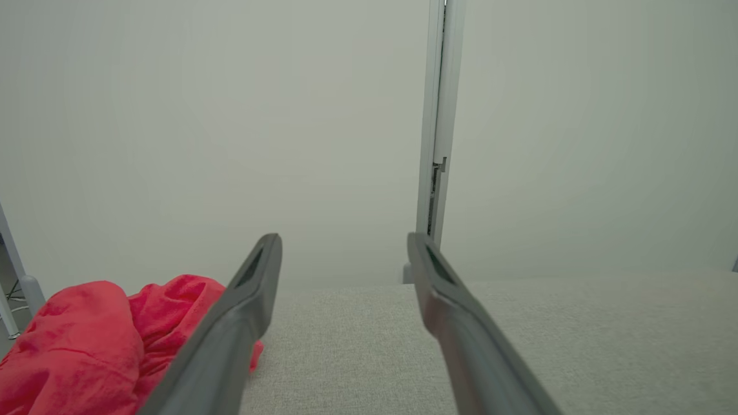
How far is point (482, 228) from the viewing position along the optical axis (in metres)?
0.790

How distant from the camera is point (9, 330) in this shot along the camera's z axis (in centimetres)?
84.8

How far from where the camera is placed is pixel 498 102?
2.311 feet

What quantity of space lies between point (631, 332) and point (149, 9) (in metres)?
0.897

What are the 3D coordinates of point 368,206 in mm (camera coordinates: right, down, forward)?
(-3, -1, 738)

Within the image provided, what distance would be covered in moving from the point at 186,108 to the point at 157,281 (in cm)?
41.7

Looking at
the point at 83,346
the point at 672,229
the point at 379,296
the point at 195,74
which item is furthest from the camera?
the point at 672,229

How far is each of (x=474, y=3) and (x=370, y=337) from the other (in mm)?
656

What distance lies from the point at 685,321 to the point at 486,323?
486 mm

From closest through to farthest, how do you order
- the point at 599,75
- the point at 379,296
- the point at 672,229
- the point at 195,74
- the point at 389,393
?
the point at 389,393
the point at 379,296
the point at 195,74
the point at 599,75
the point at 672,229

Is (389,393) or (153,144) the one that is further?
(153,144)

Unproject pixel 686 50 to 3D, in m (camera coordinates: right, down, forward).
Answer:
(0.722, -0.358, 0.723)

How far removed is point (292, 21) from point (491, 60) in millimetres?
410

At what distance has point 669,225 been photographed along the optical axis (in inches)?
33.81

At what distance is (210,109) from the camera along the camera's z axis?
63.0 centimetres

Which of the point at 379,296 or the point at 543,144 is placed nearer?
the point at 379,296

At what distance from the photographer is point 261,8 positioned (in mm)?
592

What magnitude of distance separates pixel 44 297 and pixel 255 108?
27.86 inches

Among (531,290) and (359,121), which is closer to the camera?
(531,290)

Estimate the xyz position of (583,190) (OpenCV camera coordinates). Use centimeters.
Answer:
(52.4, -4.2, 79.4)

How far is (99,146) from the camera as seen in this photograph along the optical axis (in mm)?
619

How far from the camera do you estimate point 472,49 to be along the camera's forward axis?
2.185 ft

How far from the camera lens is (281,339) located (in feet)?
1.087
